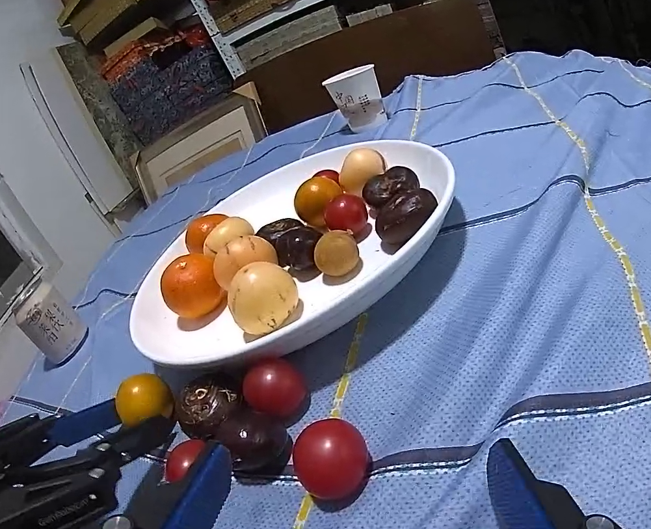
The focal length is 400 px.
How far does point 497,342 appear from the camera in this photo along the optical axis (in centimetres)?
15.9

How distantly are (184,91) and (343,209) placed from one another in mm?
1552

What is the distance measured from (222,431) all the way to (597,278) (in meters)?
0.190

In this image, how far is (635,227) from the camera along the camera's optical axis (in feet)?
0.571

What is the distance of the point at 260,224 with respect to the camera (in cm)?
36.5

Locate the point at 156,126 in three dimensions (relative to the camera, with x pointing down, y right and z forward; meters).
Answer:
(-0.644, -0.756, 1.619)

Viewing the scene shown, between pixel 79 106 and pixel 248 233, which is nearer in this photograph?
pixel 248 233

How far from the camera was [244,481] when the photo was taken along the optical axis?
6.43 inches

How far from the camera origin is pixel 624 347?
128mm

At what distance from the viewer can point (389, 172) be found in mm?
283

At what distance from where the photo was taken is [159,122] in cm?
160.7

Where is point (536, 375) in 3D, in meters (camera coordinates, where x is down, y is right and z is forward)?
(0.042, 0.083, 0.138)

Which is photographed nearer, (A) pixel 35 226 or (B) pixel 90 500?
(B) pixel 90 500

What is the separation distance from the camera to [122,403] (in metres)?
0.198

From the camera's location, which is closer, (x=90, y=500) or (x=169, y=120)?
(x=90, y=500)

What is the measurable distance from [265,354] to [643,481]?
0.555 feet

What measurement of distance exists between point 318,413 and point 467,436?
0.240ft

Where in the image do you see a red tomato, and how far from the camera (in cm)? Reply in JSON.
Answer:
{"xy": [331, 458], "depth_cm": 13.1}
